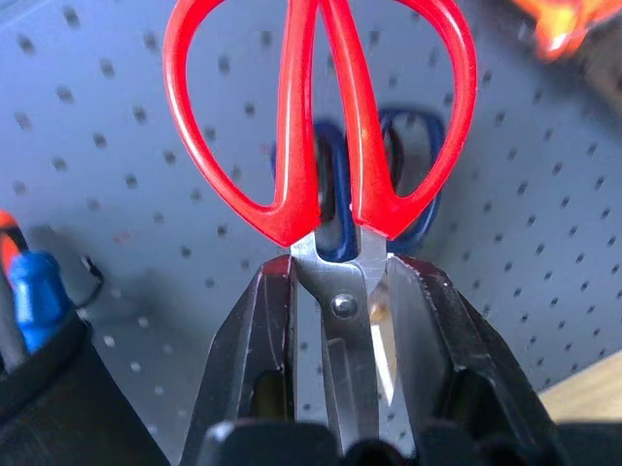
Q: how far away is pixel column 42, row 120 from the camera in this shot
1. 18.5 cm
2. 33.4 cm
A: 1
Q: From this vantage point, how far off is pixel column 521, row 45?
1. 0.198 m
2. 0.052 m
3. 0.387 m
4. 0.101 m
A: 1
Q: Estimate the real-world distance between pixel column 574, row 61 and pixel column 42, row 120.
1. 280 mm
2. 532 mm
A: 1
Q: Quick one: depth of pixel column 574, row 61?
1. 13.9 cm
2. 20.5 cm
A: 2
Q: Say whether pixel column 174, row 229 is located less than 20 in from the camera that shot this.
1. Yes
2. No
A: 1
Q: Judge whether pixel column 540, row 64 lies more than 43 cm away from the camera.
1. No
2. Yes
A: 1
